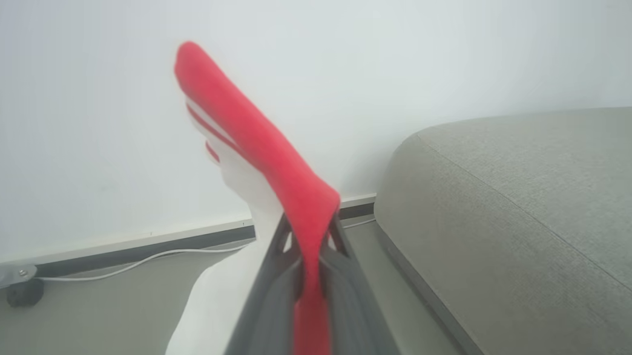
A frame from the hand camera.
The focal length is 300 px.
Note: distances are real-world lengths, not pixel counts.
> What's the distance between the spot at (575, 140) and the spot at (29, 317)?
~1115 mm
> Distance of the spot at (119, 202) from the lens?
~619 mm
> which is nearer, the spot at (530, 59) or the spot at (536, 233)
The spot at (536, 233)
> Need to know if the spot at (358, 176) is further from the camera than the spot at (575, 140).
Yes
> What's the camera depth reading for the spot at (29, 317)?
~560 mm
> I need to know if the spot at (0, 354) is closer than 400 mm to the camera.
No
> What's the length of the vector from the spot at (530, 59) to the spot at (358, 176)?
~560 mm
